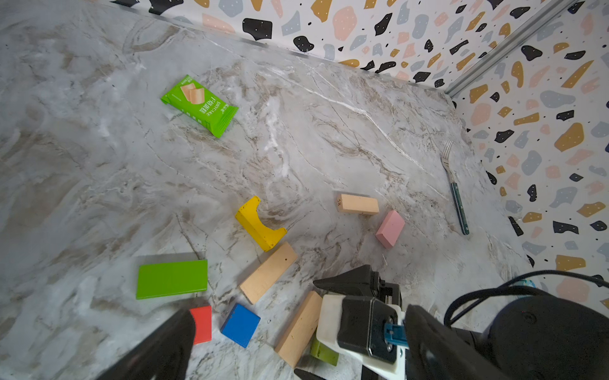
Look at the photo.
Operator question: how far should I jog the arm left/right and up/down to center on the green packet seen at (189, 97)? [centimetres] Count right and down as positive.
-14.5, -7.4
Straight-line distance, gripper fingertips to the pink bar seen at (392, 226)? [centimetres]
31.1
how much further does the gripper need to advance to be level with the green packet seen at (189, 97)
[centimetres]
25.2
